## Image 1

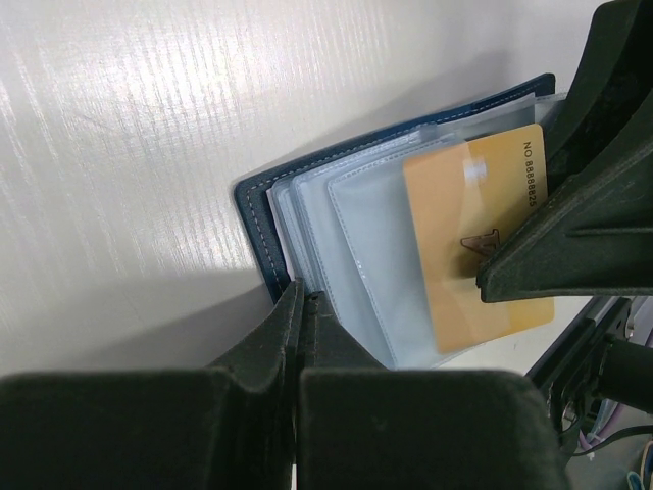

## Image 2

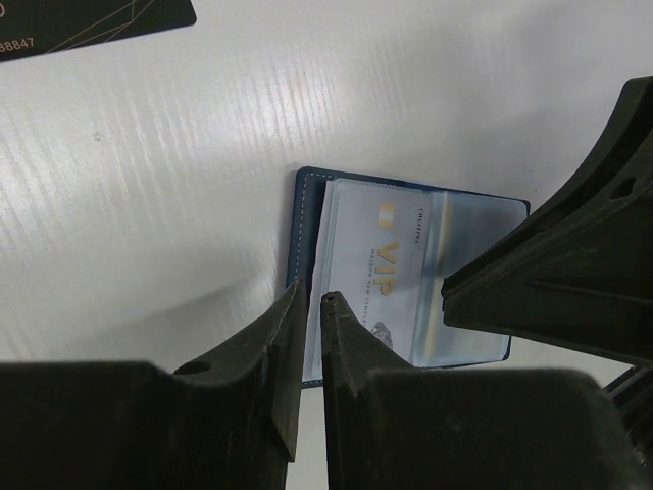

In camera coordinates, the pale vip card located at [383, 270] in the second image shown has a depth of 198 mm.
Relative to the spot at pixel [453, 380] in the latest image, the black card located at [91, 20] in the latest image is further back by 109 mm.
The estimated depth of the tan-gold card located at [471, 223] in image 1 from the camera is 148 mm.
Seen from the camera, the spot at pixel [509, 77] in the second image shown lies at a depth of 234 mm.
